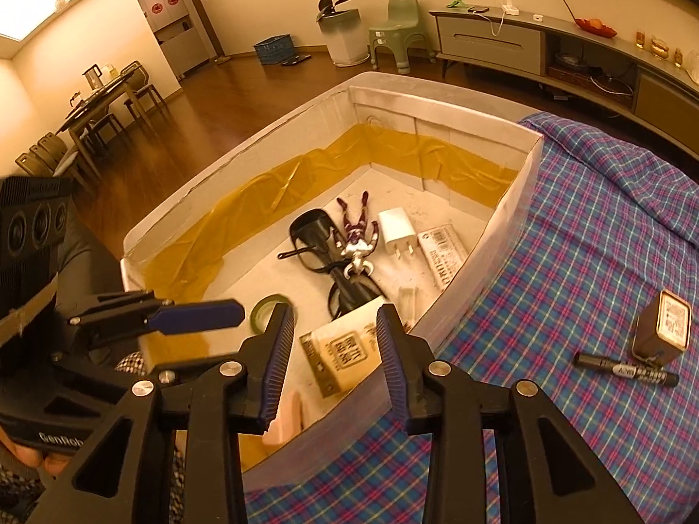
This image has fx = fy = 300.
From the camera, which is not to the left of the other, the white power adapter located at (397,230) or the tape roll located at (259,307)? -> the white power adapter
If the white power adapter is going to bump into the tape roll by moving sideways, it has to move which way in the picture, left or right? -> left
